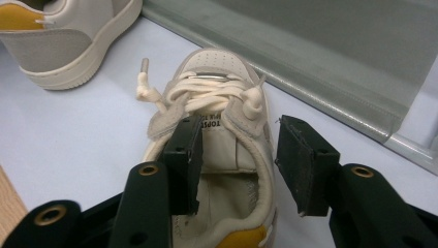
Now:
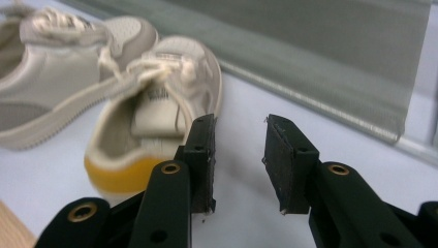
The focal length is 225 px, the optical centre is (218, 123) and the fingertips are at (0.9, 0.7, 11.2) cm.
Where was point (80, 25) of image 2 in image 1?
out of view
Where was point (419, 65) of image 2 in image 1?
[435, 63]
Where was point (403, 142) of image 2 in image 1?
[393, 141]
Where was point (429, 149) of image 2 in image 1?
[420, 151]
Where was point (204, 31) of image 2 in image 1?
[207, 16]
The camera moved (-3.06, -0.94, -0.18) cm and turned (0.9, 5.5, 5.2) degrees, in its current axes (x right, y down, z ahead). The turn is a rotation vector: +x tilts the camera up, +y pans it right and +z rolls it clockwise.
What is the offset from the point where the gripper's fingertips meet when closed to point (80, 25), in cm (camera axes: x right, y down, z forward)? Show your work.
In image 1: out of view, so can't triangulate
Depth: about 16.0 cm
Right of the camera: about -10.0 cm
Down from the camera: about -7.1 cm
Offset = (right, down, depth) - fingertips = (-10.0, -7.1, 16.0) - (0.9, 0.7, 11.2) = (-10.9, -7.8, 4.8) cm
If I closed now, would that point be between the fingertips? no
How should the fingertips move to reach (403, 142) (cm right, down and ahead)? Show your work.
In image 1: (393, 141)
Lens distortion: small
Without the rotation = (393, 141) rotated by (-0.9, -5.5, -5.2) degrees = (362, 129)
Parallax in x = 362 - 403 = -41 px
Pixels from centre = 362 - 218 = 144 px
Depth = (focal length * move right - pixels from centre * move ahead) / parallax = (225 * (-3.06) - 144 * (-0.18)) / (-41) = (-688.5 - (-25.92)) / (-41) = -662.58 / (-41) = 16.2 cm
Right of the camera: about 13.5 cm
Down from the camera: about 1.3 cm
Offset = (right, down, depth) - fingertips = (13.5, 1.3, 16.2) - (0.9, 0.7, 11.2) = (12.6, 0.6, 5.0) cm
If I closed now, would that point be between the fingertips? no
